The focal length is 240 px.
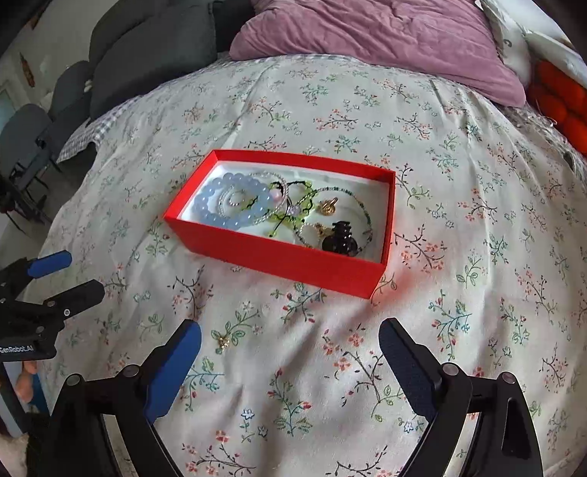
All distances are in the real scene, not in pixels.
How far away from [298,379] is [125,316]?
18.3 cm

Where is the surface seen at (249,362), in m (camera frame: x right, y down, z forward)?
(-0.034, 0.095, 0.161)

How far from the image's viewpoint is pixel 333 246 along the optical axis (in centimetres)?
15.7

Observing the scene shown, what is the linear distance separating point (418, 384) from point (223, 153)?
0.792ft

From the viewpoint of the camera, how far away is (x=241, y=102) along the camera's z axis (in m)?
0.343

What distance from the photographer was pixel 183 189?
7.69 inches

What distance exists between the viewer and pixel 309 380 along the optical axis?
0.481ft

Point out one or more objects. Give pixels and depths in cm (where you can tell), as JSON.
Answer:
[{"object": "green trinket", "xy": [289, 213], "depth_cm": 18.8}, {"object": "red box", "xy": [289, 263], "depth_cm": 16.8}, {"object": "gold charm", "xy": [327, 206], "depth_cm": 19.0}, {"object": "blue bead bracelet", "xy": [228, 201]}, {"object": "black clip", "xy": [338, 239], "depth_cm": 15.5}, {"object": "flowered bedspread", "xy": [461, 216], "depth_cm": 20.4}]

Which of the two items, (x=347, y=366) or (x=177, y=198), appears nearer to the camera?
(x=347, y=366)

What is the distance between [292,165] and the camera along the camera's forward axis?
21.0 cm

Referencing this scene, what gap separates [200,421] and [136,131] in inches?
23.28

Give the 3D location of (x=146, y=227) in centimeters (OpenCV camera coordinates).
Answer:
(-17.4, -1.6, 24.1)

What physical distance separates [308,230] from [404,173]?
147 millimetres

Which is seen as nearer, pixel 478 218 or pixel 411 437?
pixel 411 437

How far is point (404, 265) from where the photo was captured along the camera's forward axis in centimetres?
18.8

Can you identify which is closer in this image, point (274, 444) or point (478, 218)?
point (274, 444)

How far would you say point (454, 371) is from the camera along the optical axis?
2.30 inches

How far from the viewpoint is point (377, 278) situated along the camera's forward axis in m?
0.145
